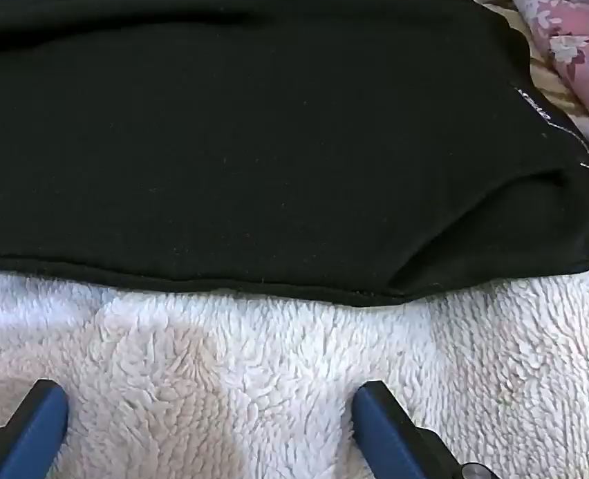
(1) what is distance of point (315, 233) to the camera
A: 12.8 cm
B: 24.4 cm
Solution: A
(2) Is point (307, 48) less than 10 cm out from the lens?
A: No
B: Yes
Solution: A
(3) Could you check which is nearer to the camera, point (311, 271) or point (379, 477)?
A: point (379, 477)
B: point (311, 271)
Solution: A
(4) i need the depth for point (204, 192)
A: 40.3 cm
B: 14.1 cm
C: 8.4 cm
D: 23.9 cm
Solution: B
(5) From this vantage point, how far off is point (471, 291)?
A: 13.8 cm
B: 7.1 cm
Solution: A
(6) Guess how far point (264, 233) is from the lens.
A: 12.8 cm
B: 6.7 cm
C: 3.5 cm
D: 24.6 cm
Solution: A
(7) Any idea how far point (264, 233) is from point (311, 271)?
Solution: 1.9 cm.
(8) Based on this photo, what's the distance between point (379, 477) and point (204, 192)?
A: 10.3 cm
B: 4.8 cm
C: 22.1 cm
D: 2.2 cm
Solution: A
